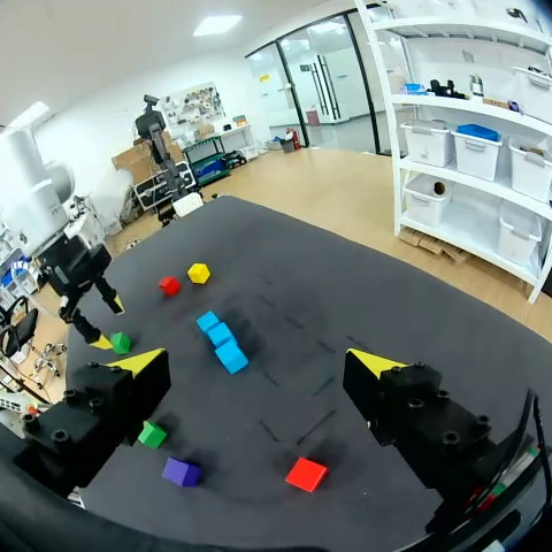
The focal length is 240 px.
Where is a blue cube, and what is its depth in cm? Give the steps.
Pixel: (230, 355)
Endpoints: (223, 345), (240, 369)
Apparent size = sqrt((240 - 223)**2 + (369 - 345)**2) = 29 px
Real size ~ 4.0 cm
Distance = focal length * real size / apparent size = 240 * 4.0 / 29 = 33.1 cm
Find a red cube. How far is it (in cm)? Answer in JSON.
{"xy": [307, 474], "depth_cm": 16.7}
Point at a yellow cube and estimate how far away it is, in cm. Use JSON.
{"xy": [200, 273], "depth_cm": 49.0}
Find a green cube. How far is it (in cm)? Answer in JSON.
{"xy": [151, 436], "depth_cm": 23.2}
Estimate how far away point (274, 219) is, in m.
0.63
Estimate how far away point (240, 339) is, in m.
0.36
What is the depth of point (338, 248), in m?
0.47
